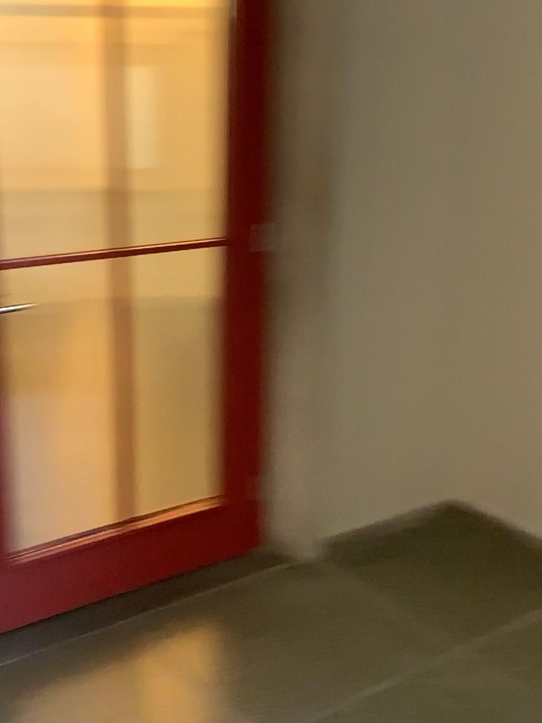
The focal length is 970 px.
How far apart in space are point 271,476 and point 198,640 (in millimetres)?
613

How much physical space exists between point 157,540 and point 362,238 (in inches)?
47.5

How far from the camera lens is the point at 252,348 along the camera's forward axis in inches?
124

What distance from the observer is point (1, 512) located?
2.78 metres

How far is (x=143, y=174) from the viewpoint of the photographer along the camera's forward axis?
2.82 meters

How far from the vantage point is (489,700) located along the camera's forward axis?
2.62 metres

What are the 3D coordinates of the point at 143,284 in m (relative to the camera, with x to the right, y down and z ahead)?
(-0.39, -0.23, 2.92)

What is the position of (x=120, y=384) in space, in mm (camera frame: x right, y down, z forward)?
(-460, 72, 2943)

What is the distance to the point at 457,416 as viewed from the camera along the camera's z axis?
353 centimetres

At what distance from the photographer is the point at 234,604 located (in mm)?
3051

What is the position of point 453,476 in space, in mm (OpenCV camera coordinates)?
(670, 422, 3599)

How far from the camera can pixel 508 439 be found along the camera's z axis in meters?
3.37

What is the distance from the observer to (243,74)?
292 cm

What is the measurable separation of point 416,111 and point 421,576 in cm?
156

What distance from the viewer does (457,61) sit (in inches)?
128
